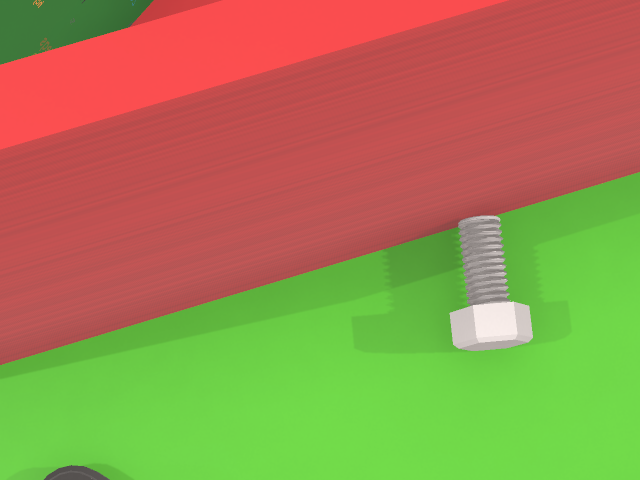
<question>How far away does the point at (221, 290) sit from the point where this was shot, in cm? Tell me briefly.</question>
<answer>Its depth is about 37.2 cm.</answer>
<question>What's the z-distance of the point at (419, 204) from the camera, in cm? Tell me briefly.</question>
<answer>That's 34.4 cm.</answer>
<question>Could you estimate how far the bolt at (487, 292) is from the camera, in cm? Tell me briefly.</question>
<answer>Close to 36.8 cm.</answer>
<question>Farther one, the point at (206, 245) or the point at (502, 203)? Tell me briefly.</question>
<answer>The point at (502, 203) lies farther out.</answer>
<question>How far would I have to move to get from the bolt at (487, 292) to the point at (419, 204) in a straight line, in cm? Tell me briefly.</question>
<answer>3.9 cm or so.</answer>
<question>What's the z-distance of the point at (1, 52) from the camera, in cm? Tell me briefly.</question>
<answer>I'd say 33.8 cm.</answer>
